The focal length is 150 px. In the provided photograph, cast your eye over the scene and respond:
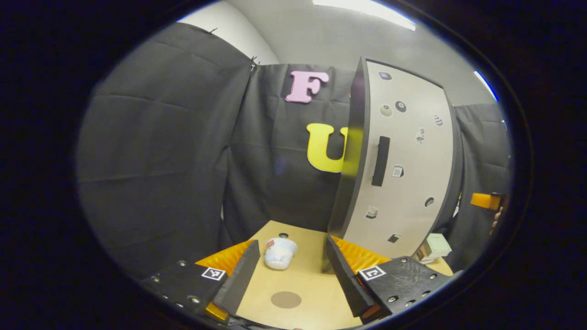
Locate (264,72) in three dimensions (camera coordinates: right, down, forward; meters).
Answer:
(-0.246, -0.917, 0.972)

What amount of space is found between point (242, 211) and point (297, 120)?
2.697 ft

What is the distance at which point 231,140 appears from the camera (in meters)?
1.001

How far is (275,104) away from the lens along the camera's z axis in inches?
37.60

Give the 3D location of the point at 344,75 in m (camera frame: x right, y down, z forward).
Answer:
(0.393, -0.830, 0.884)

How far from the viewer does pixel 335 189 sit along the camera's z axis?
0.902 m

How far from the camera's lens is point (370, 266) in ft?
0.261

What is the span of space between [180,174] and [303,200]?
798mm

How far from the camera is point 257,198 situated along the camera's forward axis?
0.994m

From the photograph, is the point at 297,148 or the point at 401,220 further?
the point at 297,148

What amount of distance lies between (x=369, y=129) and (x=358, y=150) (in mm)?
92

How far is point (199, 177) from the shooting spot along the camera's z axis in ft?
2.679

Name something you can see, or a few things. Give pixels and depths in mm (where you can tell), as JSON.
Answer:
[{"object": "small pale green box", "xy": [435, 246]}, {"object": "round brown coaster", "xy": [285, 299]}, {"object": "cabinet door", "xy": [403, 183], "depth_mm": 379}]

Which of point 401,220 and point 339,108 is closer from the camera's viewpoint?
point 401,220

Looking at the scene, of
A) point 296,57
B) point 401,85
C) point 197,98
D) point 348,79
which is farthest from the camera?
point 296,57

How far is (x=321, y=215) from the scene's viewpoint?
3.032 feet

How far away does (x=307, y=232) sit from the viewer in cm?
89.6

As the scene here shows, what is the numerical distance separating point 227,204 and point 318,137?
0.868 m
